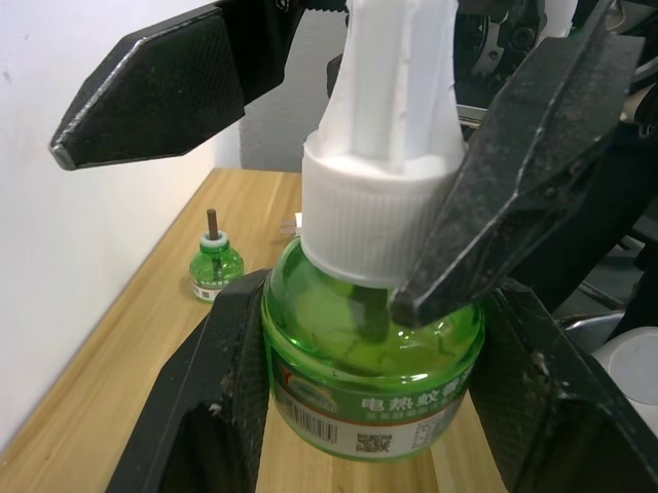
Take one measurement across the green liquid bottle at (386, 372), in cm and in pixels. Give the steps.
Real size ≈ 3.7 cm
Endpoints: (264, 328), (461, 399)
Size in pixels = √((461 − 264)² + (399 − 328)²) = 209 px
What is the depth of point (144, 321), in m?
0.33
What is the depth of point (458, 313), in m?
0.07
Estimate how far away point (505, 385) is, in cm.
6.7
